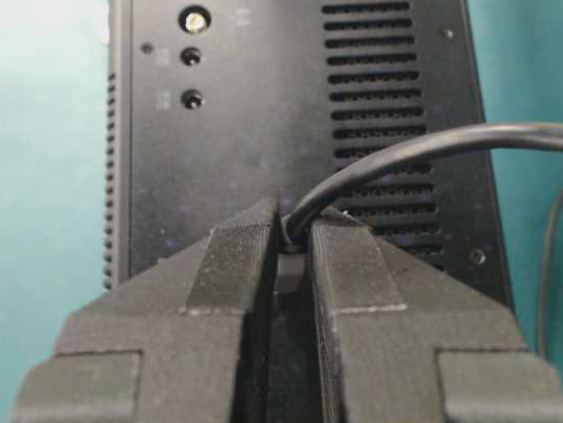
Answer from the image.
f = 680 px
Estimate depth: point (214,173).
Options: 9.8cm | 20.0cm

20.0cm

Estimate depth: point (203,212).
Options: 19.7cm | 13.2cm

19.7cm

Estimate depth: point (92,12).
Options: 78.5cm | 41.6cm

41.6cm

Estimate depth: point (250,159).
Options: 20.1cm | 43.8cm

20.1cm

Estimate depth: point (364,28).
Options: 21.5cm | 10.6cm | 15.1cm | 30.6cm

21.5cm

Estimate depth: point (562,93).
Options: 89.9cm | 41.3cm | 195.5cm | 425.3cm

41.3cm

